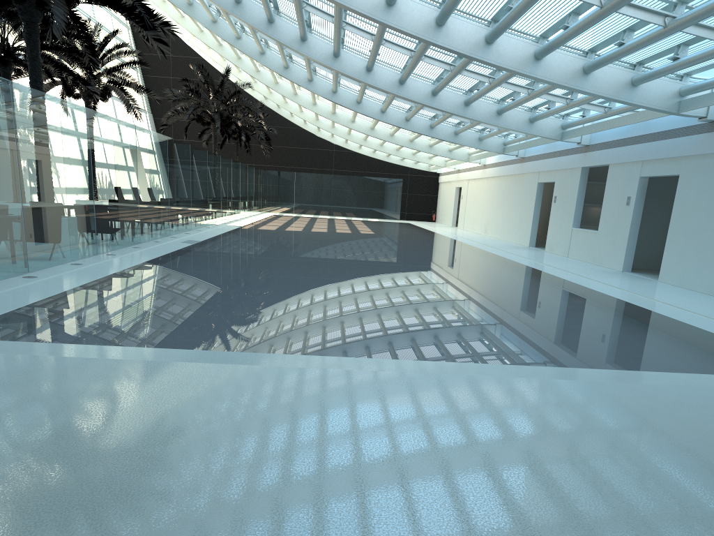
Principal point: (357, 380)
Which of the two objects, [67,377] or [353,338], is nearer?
[67,377]

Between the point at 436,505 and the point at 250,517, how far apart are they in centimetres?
89

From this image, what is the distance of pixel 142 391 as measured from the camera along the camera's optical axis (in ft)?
14.1

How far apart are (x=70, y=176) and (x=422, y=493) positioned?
1001 centimetres

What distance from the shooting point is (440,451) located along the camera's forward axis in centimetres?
359

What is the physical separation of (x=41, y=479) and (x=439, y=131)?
22670 millimetres

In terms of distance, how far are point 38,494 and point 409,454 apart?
192 cm

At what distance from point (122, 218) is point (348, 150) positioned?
98.6 ft

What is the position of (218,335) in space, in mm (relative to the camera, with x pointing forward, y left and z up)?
(6260, 1425, 472)

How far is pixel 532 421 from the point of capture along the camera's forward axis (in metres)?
4.18

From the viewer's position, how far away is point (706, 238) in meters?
11.9

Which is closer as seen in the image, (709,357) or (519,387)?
(519,387)

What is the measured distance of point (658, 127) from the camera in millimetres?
13754

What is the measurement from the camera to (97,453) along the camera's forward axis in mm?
3276

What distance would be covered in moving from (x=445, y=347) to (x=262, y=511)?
3937 millimetres

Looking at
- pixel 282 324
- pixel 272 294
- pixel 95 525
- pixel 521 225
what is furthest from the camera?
pixel 521 225

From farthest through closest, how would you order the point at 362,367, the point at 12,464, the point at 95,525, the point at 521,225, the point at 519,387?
the point at 521,225, the point at 362,367, the point at 519,387, the point at 12,464, the point at 95,525

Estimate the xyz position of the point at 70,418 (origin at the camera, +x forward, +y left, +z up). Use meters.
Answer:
(3.74, 1.76, -0.23)

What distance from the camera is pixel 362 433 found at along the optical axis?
379cm

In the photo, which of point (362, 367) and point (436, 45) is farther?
point (436, 45)

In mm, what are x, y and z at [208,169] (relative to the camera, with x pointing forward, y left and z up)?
(22360, 5450, 7790)

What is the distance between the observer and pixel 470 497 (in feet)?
10.0

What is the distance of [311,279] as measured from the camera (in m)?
10.7
